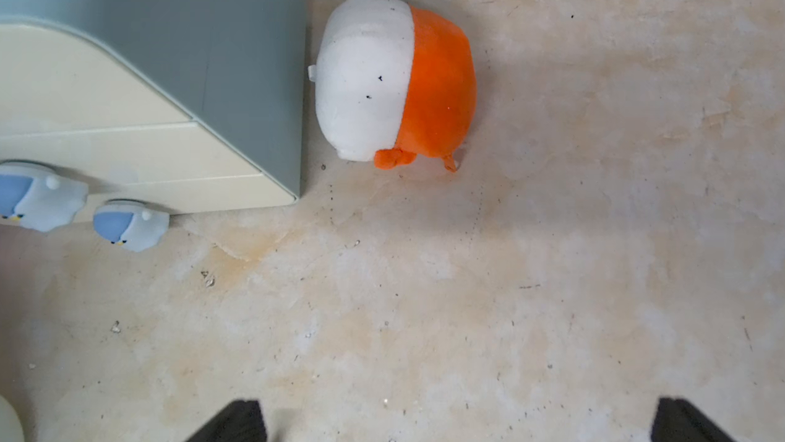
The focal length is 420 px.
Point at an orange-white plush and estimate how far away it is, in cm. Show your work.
Pixel: (392, 72)
Opposite edges: (316, 63), (474, 109)
Apparent span = sqrt((474 - 316)^2 + (109 - 63)^2) = 165 px
Physical span ≈ 9.0 cm
Distance from the camera = focal length * physical span / apparent span = 420 * 9.0 / 165 = 22.9 cm
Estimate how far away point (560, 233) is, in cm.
25.3
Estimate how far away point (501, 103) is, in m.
0.278
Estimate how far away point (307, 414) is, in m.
0.225
